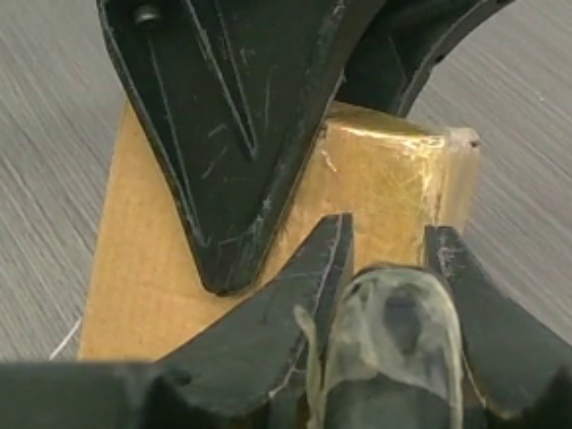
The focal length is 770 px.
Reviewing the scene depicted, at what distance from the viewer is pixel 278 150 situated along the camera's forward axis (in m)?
0.184

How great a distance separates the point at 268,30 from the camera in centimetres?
18.1

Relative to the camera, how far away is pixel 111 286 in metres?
0.215

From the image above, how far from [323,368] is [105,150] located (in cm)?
37.0

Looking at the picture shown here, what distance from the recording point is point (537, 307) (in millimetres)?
409

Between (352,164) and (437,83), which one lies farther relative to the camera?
(437,83)

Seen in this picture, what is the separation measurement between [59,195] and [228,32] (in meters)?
0.252

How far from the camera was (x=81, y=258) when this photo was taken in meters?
0.388

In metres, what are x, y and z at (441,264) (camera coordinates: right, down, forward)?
(0.024, 0.008, 0.118)

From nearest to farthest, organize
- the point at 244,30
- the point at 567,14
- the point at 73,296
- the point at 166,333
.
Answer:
the point at 244,30 < the point at 166,333 < the point at 73,296 < the point at 567,14

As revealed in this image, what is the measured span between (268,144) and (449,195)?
0.049 m

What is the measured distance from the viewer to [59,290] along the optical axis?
373mm

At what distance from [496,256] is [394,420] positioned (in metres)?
0.364

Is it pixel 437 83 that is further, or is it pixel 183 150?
pixel 437 83

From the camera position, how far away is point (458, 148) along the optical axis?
197 mm

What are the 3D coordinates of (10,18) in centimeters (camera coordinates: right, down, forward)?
(-17.4, -12.6, 51.1)

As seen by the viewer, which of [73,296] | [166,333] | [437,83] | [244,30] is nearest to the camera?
[244,30]

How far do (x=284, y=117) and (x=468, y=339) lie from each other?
10.4cm

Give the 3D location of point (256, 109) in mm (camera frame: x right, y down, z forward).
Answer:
(-7, -25, 184)

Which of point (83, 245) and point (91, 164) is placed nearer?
point (83, 245)

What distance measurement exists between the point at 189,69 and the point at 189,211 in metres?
0.034

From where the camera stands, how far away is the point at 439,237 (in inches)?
5.23

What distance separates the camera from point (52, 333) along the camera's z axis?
1.172 ft
